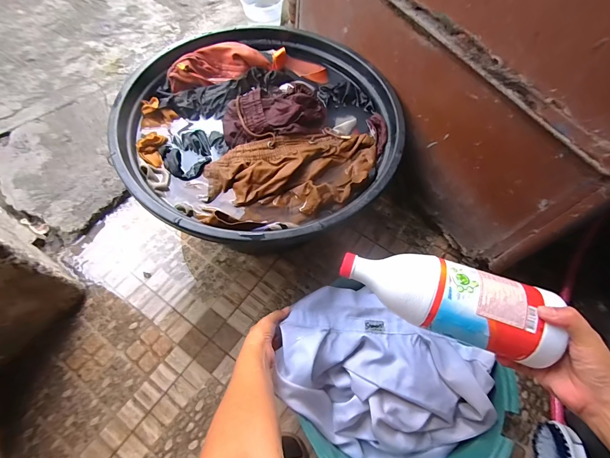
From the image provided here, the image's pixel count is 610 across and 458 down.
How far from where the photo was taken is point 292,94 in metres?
0.666

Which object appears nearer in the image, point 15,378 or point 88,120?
point 15,378

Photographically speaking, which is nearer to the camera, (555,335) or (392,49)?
(555,335)

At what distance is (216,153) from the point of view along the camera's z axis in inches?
24.53

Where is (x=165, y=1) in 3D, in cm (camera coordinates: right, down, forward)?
(-52.7, -85.9, 119.5)

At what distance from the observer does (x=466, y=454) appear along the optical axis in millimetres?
517

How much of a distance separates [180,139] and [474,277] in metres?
0.574

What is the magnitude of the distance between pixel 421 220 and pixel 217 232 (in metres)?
0.533

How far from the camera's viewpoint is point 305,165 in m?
0.606

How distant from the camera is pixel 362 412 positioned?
530 mm

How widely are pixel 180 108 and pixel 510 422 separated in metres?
0.898

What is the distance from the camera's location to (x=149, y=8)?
3.813 ft

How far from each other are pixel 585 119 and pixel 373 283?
1.151 ft

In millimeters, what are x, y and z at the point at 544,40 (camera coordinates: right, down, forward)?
(315, -248, 415)

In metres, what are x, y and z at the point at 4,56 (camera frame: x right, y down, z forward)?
(-0.954, -0.549, 1.003)

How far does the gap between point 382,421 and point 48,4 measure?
5.627ft

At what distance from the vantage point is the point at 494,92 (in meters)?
0.499

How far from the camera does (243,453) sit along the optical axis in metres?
0.274

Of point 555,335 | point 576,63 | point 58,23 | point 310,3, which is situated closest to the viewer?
point 555,335

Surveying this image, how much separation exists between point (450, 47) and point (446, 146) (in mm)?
182

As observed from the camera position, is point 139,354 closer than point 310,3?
Yes

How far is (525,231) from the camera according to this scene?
21.85 inches

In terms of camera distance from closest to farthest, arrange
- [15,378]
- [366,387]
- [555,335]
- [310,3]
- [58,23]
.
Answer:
1. [555,335]
2. [366,387]
3. [15,378]
4. [310,3]
5. [58,23]
